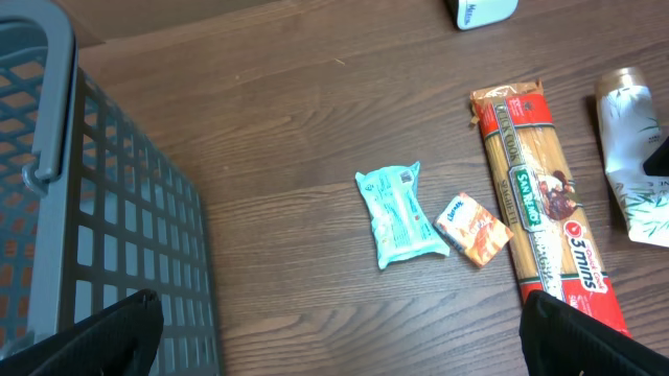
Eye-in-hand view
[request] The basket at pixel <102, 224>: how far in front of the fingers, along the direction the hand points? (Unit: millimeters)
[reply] About 131mm, forward only.
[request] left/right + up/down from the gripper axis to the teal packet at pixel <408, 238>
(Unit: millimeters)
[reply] Move 83mm right and 152mm down.
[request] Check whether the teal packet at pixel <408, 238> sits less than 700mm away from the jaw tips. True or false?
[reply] true
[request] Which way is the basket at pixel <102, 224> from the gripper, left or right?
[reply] Hmm, left.
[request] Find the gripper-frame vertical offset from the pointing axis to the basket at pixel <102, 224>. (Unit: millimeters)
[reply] It's 55mm down in the gripper's frame.
